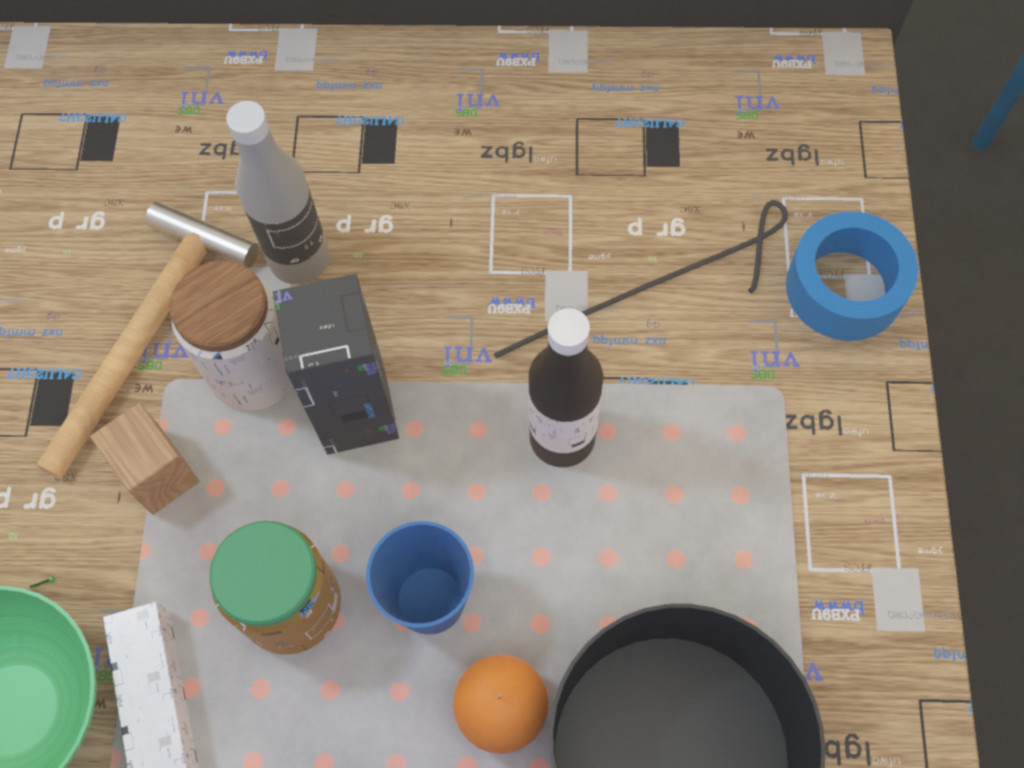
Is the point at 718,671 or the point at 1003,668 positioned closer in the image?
the point at 718,671

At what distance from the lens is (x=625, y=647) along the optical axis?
1.002 metres

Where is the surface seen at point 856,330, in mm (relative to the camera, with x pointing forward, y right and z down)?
(1092, 315, -49)

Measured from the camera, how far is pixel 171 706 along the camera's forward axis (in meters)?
0.955

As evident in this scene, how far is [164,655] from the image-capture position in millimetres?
971

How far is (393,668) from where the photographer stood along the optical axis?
1.003m

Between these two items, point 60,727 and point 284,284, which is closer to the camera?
point 60,727

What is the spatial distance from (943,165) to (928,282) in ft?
0.713

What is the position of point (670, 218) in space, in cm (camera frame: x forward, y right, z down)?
(116.7, 15.5, -16.2)

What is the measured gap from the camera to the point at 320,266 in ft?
3.737

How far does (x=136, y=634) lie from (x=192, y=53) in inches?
24.31

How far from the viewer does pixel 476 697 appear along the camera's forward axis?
927 mm

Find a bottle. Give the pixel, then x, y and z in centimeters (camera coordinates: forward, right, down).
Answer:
[564,393], at (92.5, 4.1, 0.7)

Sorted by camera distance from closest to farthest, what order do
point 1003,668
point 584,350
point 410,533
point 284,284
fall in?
point 584,350 → point 410,533 → point 284,284 → point 1003,668

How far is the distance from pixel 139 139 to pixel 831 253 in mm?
699

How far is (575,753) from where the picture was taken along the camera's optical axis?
0.971m

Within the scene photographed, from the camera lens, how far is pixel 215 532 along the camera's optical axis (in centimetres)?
105.2

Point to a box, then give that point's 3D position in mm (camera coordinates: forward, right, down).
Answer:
(336,363), at (907, -133, -16)

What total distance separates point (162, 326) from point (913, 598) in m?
0.723
